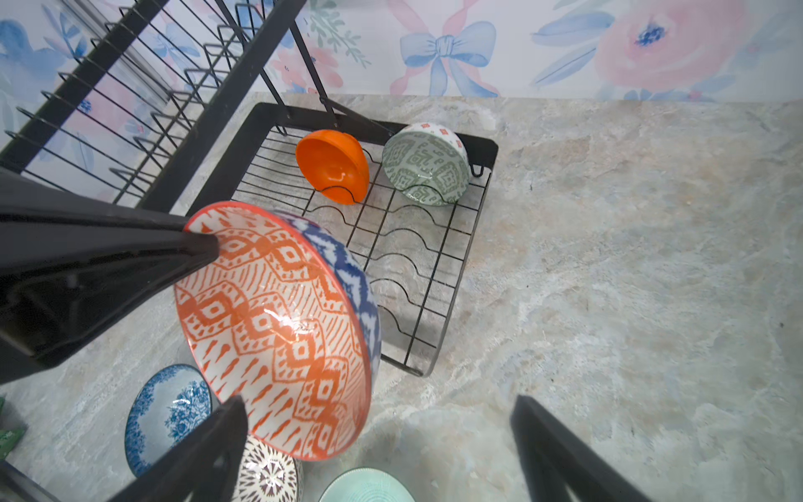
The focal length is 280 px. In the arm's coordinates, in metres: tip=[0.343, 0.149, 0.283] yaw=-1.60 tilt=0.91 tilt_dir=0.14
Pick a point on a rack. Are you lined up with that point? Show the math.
Rack: pixel (408, 241)
Where the gripper would land if lowered vertically: (423, 394)
Gap right in the picture ≈ -0.009 m
Gap up in the picture ≈ 0.187 m
Picture right, in the arm's axes = (cos(yaw), sin(yaw)) = (cos(-1.60), sin(-1.60)) = (-0.029, -1.000)
Picture up, in the arm's axes = (-sin(yaw), cos(yaw)) = (1.000, -0.029)
Move = gap right · picture right + gap up · picture up = -0.009 · (-0.029, -1.000) + 0.187 · (1.000, -0.029) = (0.187, 0.004) m
New position = tip + move = (0.343, 0.149) + (0.187, 0.004) = (0.530, 0.153) m
Distance to move = √(0.187² + 0.004²) = 0.187 m
Lined up (within 0.02 m)? 0.187 ≥ 0.02, so no
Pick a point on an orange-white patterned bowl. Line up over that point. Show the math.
Orange-white patterned bowl: pixel (266, 312)
Where the gripper would land if lowered vertically: (423, 394)
Gap right in the picture ≈ -0.081 m
Gap up in the picture ≈ 0.048 m
Picture right, in the arm's axes = (cos(yaw), sin(yaw)) = (cos(-1.60), sin(-1.60)) = (-0.029, -1.000)
Picture up, in the arm's axes = (-sin(yaw), cos(yaw)) = (1.000, -0.029)
Move = gap right · picture right + gap up · picture up = -0.081 · (-0.029, -1.000) + 0.048 · (1.000, -0.029) = (0.050, 0.080) m
New position = tip + move = (0.343, 0.149) + (0.050, 0.080) = (0.393, 0.229) m
Distance to move = √(0.050² + 0.080²) = 0.094 m
Already lined up (within 0.02 m)? 0.094 ≥ 0.02, so no
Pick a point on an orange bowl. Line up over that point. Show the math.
Orange bowl: pixel (330, 157)
Where the gripper would land if lowered vertically: (423, 394)
Gap right in the picture ≈ -0.109 m
Gap up in the picture ≈ 0.290 m
Picture right, in the arm's axes = (cos(yaw), sin(yaw)) = (cos(-1.60), sin(-1.60)) = (-0.029, -1.000)
Picture up, in the arm's axes = (-sin(yaw), cos(yaw)) = (1.000, -0.029)
Move = gap right · picture right + gap up · picture up = -0.109 · (-0.029, -1.000) + 0.290 · (1.000, -0.029) = (0.293, 0.101) m
New position = tip + move = (0.343, 0.149) + (0.293, 0.101) = (0.636, 0.250) m
Distance to move = √(0.293² + 0.101²) = 0.310 m
Already lined up (within 0.02 m)? 0.310 ≥ 0.02, so no
